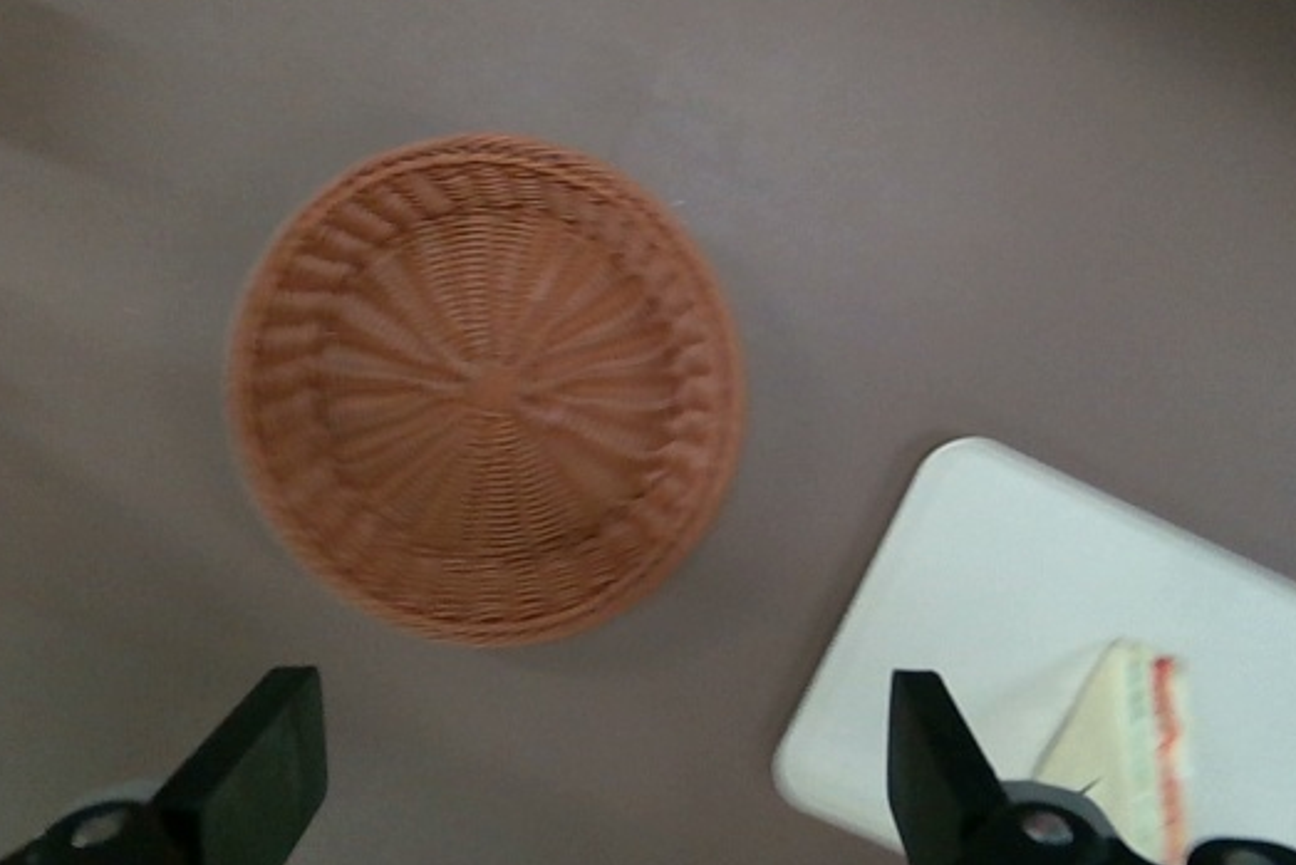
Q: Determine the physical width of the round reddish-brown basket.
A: I'd estimate 29.0 centimetres.
